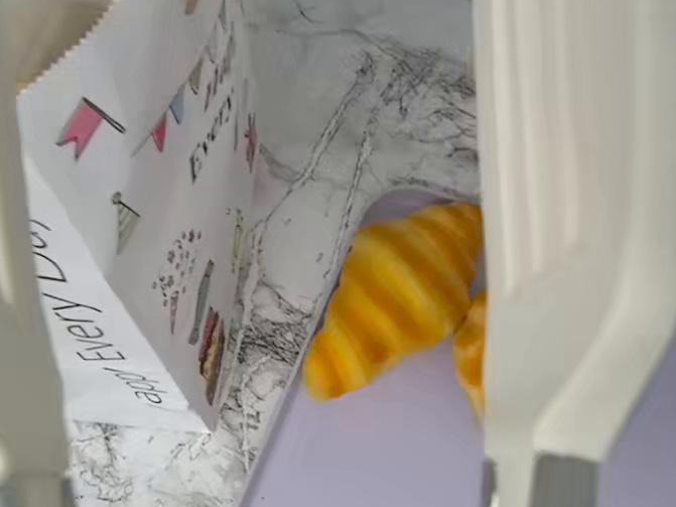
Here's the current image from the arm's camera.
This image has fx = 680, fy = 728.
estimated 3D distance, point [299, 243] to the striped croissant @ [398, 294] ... 9.8 cm.
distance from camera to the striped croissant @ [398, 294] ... 38.9 cm.
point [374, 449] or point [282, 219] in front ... Point [374, 449].
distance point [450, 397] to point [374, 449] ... 5.5 cm.
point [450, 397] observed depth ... 40.5 cm.
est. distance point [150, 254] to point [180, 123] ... 4.8 cm.
